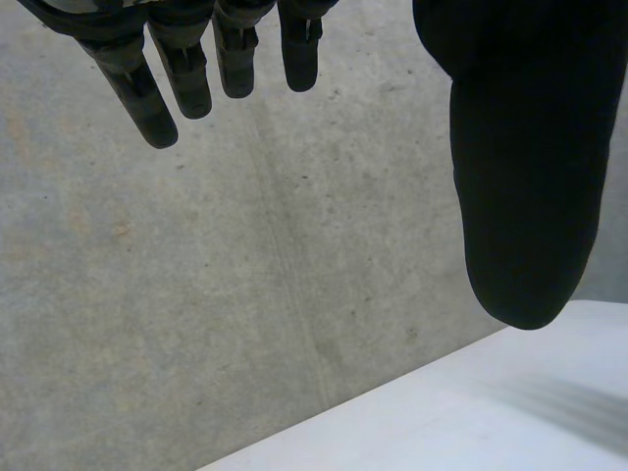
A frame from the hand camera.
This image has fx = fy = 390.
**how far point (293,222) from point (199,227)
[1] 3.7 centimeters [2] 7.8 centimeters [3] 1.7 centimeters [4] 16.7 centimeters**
4

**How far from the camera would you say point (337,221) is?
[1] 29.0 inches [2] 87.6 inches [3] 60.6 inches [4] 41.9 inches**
1

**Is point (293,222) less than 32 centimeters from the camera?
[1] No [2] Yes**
1

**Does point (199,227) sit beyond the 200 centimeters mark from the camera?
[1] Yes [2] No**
2

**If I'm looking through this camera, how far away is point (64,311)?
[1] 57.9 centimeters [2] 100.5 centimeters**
1

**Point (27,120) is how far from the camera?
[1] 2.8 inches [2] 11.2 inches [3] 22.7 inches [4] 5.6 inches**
3

